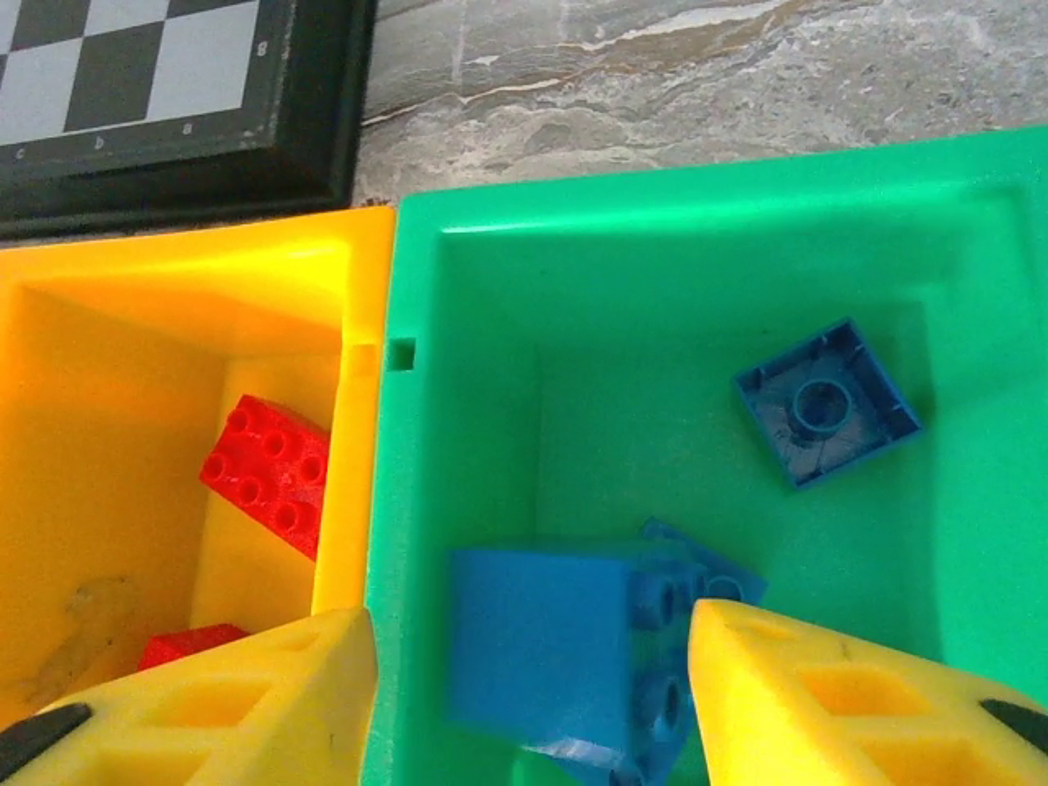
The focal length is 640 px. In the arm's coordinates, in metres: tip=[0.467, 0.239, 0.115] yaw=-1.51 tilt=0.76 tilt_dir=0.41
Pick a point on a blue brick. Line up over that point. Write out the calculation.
Blue brick: at (564, 655)
Spot straight below the gripper: (574, 622)
Gap right in the image: about -0.001 m
Gap up in the image: about -0.006 m
Image right, in the arm's axes = (cos(yaw), sin(yaw)) = (cos(-1.51), sin(-1.51)) = (0.061, -0.998)
Image up, in the arm's axes = (-sin(yaw), cos(yaw)) = (0.998, 0.061)
Move = gap right * image right + gap up * image up = -0.001 * (0.061, -0.998) + (-0.006) * (0.998, 0.061) = (-0.006, 0.001) m
Goal = tip + move = (0.467, 0.239) + (-0.006, 0.001) = (0.461, 0.240) m
Length of the move = sqrt((-0.006)^2 + 0.001^2) = 0.006 m
Lined up before the move (within 0.02 m)? 0.006 < 0.02, so yes
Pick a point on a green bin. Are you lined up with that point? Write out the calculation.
Green bin: at (490, 279)
Spot straight below the gripper: (574, 622)
Gap right in the image: about -0.018 m
Gap up in the image: about 0.073 m
Image right, in the arm's axes = (cos(yaw), sin(yaw)) = (cos(-1.51), sin(-1.51)) = (0.061, -0.998)
Image up, in the arm's axes = (-sin(yaw), cos(yaw)) = (0.998, 0.061)
Move = gap right * image right + gap up * image up = -0.018 * (0.061, -0.998) + 0.073 * (0.998, 0.061) = (0.072, 0.022) m
Goal = tip + move = (0.467, 0.239) + (0.072, 0.022) = (0.539, 0.261) m
Length of the move = sqrt(0.072^2 + 0.022^2) = 0.075 m
Lined up (within 0.02 m)? 0.075 >= 0.02, so no
